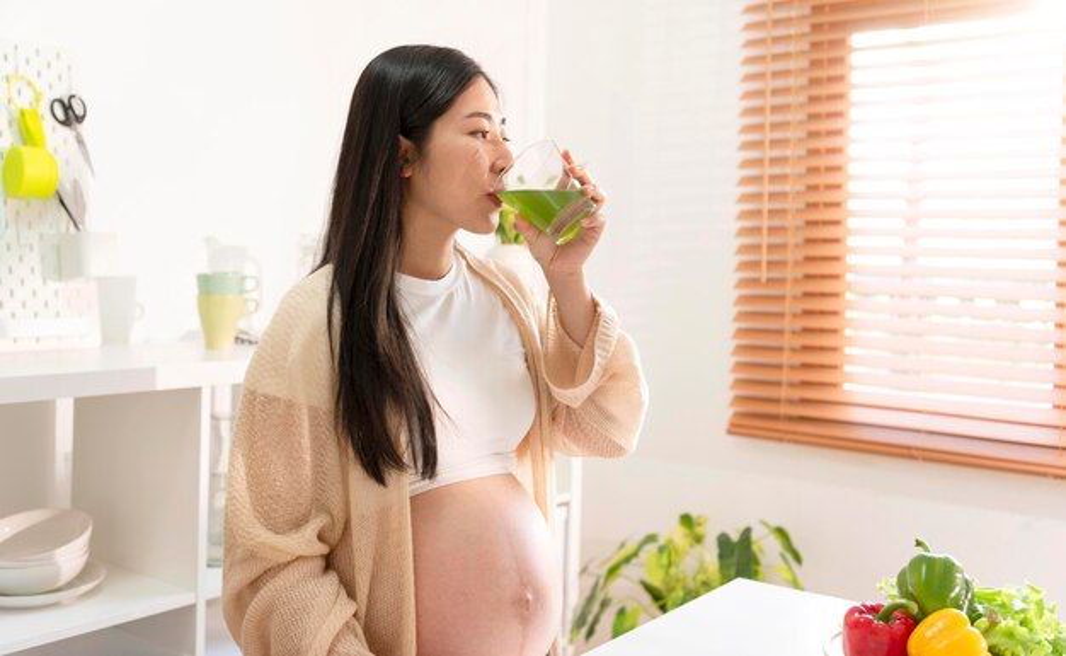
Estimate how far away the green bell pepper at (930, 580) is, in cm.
119.4
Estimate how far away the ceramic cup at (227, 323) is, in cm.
204.7
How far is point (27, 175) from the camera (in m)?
1.93
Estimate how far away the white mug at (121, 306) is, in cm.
213.1
